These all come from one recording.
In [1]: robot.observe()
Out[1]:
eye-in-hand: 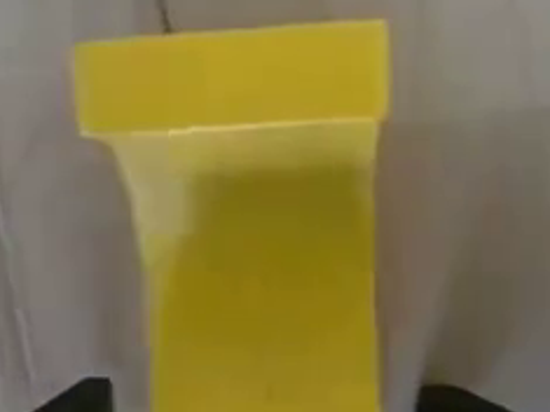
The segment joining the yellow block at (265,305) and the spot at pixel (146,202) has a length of 18 mm.
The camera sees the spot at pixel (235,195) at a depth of 85 mm.
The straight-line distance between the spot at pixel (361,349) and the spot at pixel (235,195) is 22 mm.
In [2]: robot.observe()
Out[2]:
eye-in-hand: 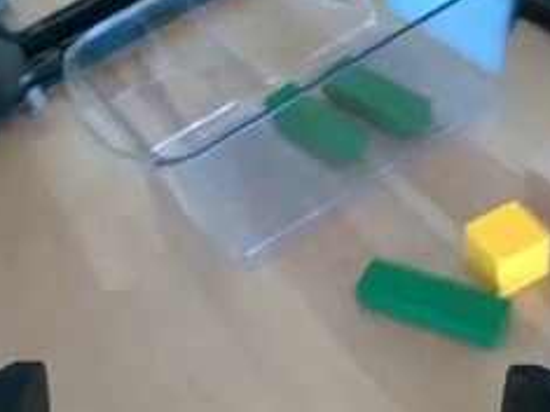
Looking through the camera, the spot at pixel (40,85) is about 607 mm away.
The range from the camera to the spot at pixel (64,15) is 652 mm.
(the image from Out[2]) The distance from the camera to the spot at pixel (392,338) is 384 mm.
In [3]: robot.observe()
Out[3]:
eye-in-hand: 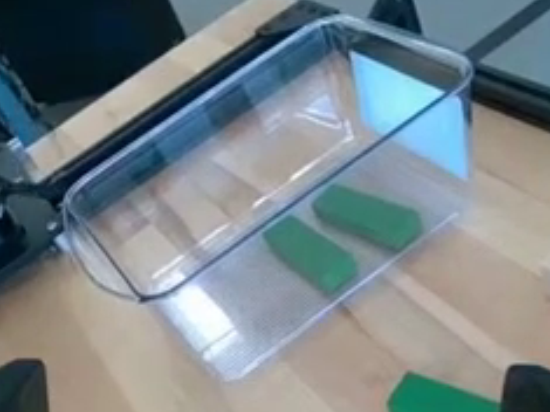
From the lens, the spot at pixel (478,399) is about 389 mm away.
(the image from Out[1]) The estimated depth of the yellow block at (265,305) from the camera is 86 mm.
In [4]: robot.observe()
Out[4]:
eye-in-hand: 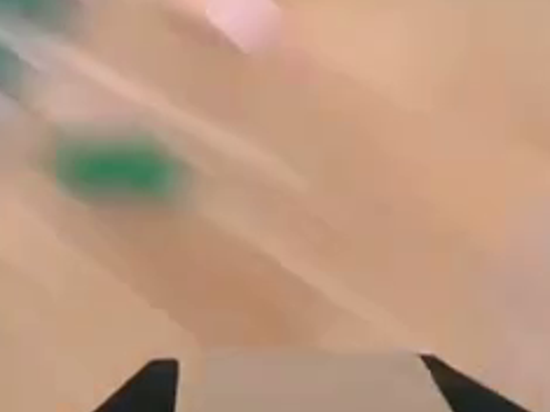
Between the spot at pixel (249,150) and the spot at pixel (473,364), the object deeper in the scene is the spot at pixel (249,150).
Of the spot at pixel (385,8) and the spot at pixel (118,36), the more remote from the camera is the spot at pixel (118,36).
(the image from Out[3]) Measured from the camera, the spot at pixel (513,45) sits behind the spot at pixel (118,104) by 1214 mm.
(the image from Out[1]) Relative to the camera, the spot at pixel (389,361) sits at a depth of 102 mm.
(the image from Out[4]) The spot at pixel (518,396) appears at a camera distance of 274 mm.
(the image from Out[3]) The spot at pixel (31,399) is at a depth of 99 mm.
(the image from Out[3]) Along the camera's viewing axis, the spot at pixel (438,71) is 473 mm out.
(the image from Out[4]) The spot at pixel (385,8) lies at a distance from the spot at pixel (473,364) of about 172 mm.
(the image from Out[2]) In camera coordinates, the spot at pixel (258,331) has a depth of 404 mm.
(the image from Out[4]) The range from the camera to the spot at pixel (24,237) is 417 mm.
